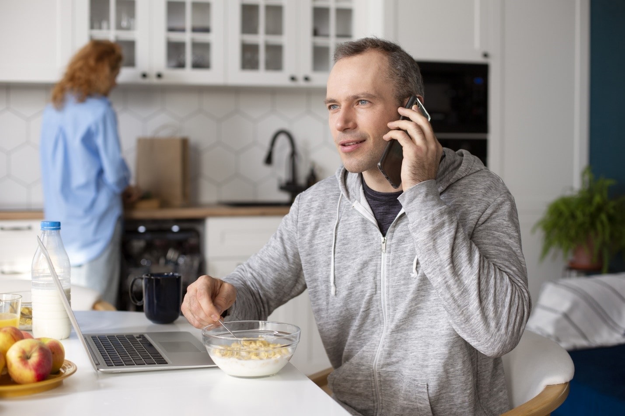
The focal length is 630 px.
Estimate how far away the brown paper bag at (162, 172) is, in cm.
345.9
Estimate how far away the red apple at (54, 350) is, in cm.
97.7
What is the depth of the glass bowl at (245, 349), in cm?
102.9
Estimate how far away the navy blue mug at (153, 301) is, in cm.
139.2
